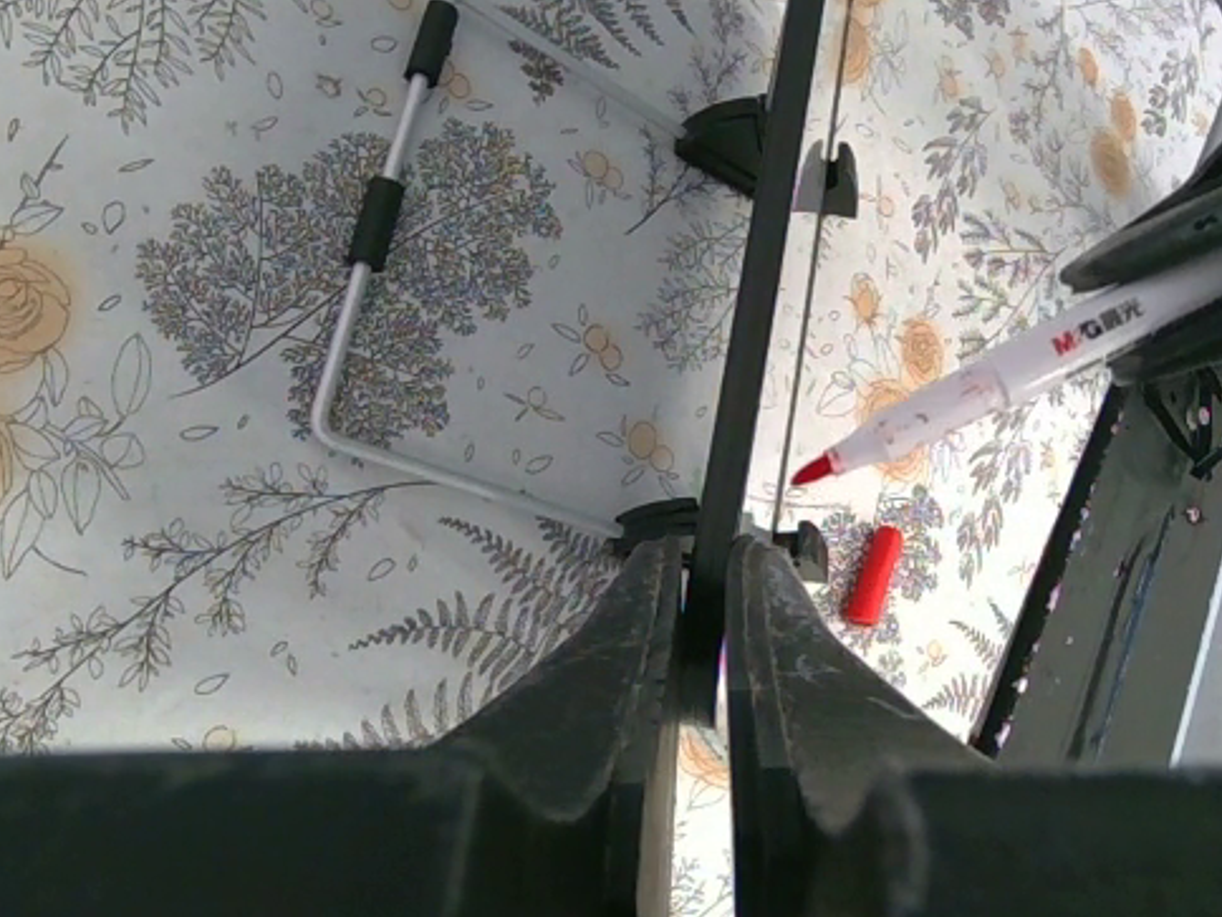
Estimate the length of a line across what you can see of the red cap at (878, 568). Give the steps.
Physical size: about 4.0 cm
Edge pixels: (858, 625), (893, 530)
Size in pixels = sqrt((893 - 858)^2 + (625 - 530)^2) = 101 px
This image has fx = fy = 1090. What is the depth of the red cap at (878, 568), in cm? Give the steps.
Depth = focal length * physical size / size in pixels = 1090 * 4.0 / 101 = 43.2 cm
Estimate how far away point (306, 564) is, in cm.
28.5
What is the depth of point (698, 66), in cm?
40.8
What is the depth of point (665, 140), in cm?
39.1
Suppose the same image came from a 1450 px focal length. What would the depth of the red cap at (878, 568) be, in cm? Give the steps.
Depth = focal length * physical size / size in pixels = 1450 * 4.0 / 101 = 57.4 cm
